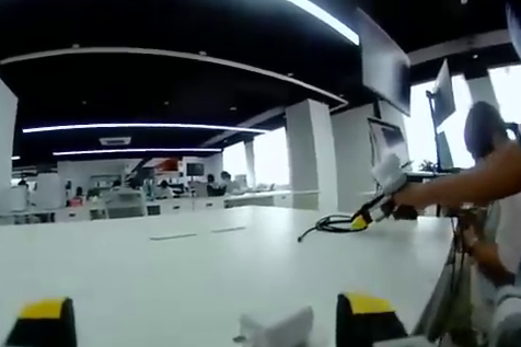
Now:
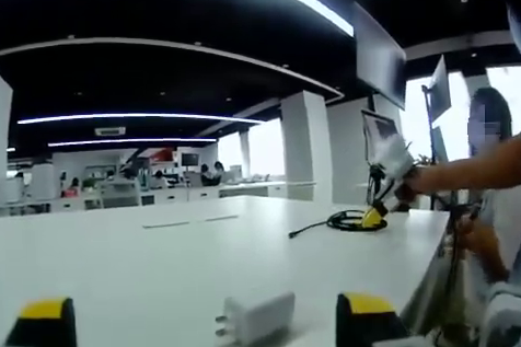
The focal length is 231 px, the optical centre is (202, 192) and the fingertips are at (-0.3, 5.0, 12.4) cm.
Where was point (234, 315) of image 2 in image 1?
[252, 334]
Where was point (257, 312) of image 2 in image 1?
[276, 330]
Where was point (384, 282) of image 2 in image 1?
[396, 289]
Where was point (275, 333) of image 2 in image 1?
out of view
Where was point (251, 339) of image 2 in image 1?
out of view
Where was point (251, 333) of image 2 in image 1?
out of view
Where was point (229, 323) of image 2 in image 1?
[247, 342]
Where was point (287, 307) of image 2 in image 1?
[305, 323]
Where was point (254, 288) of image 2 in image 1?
[267, 303]
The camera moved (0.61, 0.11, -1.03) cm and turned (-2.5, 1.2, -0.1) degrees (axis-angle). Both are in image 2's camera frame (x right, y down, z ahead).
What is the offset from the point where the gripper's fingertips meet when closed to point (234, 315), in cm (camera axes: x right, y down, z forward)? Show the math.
In image 1: (252, 334)
Lens distortion: too large to triangulate
Depth ≈ 14.6 cm
Right of the camera ≈ 2.3 cm
Down from the camera ≈ 8.8 cm
From the fingertips = (right, down, depth) − fingertips = (2.3, 8.8, 14.6) − (-0.3, 5.0, 12.4) = (2.6, 3.8, 2.2) cm
Would closing now pinch that exact spot? no
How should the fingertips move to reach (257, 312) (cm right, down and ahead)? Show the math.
In image 1: (276, 330)
Lens distortion: too large to triangulate
Depth ≈ 14.0 cm
Right of the camera ≈ 3.8 cm
Down from the camera ≈ 8.3 cm
From the fingertips = (right, down, depth) − fingertips = (3.8, 8.3, 14.0) − (-0.3, 5.0, 12.4) = (4.1, 3.3, 1.6) cm
Would closing now pinch that exact spot? no
